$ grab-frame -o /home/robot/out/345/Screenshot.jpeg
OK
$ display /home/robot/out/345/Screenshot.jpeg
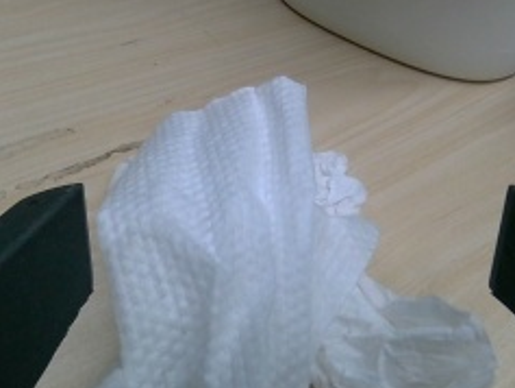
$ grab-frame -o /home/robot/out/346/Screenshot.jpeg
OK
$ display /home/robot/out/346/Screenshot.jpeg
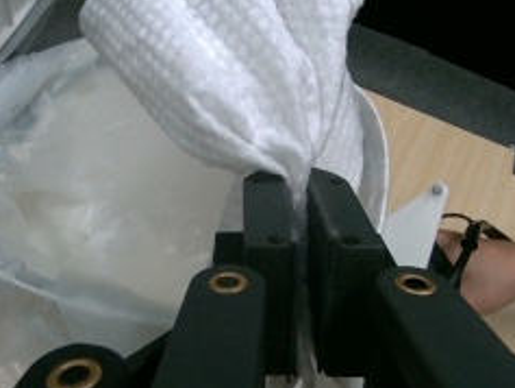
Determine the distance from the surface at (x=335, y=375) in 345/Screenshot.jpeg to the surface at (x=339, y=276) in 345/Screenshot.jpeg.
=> Roughly 3.0 cm.
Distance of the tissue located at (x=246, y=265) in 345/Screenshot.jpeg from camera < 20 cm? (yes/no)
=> Yes
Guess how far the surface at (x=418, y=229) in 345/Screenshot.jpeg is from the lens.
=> About 19.5 cm from the camera.
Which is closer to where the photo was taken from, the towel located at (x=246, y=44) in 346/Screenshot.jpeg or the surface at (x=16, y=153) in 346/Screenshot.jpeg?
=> The towel located at (x=246, y=44) in 346/Screenshot.jpeg.
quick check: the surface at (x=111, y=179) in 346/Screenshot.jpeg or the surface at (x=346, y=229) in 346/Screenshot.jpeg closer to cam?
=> The closer one is the surface at (x=346, y=229) in 346/Screenshot.jpeg.
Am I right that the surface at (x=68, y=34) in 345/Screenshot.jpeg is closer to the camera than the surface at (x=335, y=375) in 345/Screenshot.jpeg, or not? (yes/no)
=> No
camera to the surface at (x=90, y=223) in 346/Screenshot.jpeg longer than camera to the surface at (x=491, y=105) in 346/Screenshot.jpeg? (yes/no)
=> No
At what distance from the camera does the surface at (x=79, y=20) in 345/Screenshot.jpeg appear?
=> Maybe 27.8 cm.
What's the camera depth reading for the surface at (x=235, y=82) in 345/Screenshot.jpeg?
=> Approximately 25.1 cm.
